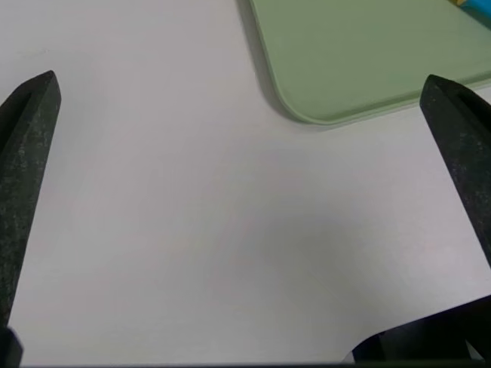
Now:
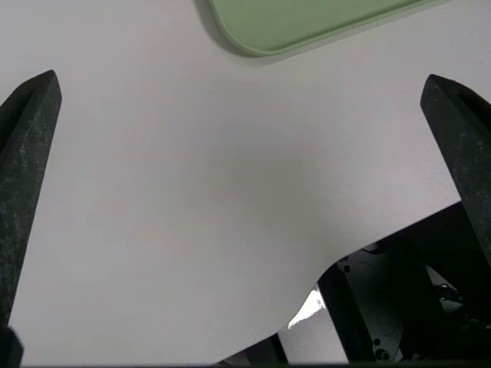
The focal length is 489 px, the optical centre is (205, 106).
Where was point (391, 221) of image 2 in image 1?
[432, 303]
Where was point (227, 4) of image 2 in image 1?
[286, 68]
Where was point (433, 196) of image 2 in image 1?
[477, 280]
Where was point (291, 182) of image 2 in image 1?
[332, 253]
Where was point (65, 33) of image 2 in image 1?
[128, 86]
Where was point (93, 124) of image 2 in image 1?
[146, 177]
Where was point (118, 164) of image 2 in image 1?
[165, 218]
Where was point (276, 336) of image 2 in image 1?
out of view
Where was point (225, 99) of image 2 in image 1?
[275, 163]
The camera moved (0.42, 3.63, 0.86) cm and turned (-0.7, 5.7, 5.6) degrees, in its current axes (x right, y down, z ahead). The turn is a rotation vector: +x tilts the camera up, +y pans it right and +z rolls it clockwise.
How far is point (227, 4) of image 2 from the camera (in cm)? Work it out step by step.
Match in image 1: (286, 68)
Lens distortion: small
With the camera's turn undone = (286, 68) rotated by (0.7, -5.7, -5.6) degrees = (232, 57)
Parallax in y = 57 - 4 = 53 px
Pixels from centre = 57 - 106 = -49 px
Depth = (focal length * move down - pixels from centre * move ahead) / parallax = (489 * 3.63 - (-49) * 0.86) / 53 = (1775.07 - (-42.14)) / 53 = 1817.21 / 53 = 34.3 cm
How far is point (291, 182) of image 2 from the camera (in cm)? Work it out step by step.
Match in image 1: (332, 253)
Lens distortion: small
With the camera's turn undone = (332, 253) rotated by (0.7, -5.7, -5.6) degrees = (294, 233)
Parallax in y = 233 - 182 = 51 px
Pixels from centre = 233 - 106 = 127 px
Depth = (focal length * move down - pixels from centre * move ahead) / parallax = (489 * 3.63 - 127 * 0.86) / 51 = (1775.07 - 109.22) / 51 = 1665.85 / 51 = 32.7 cm
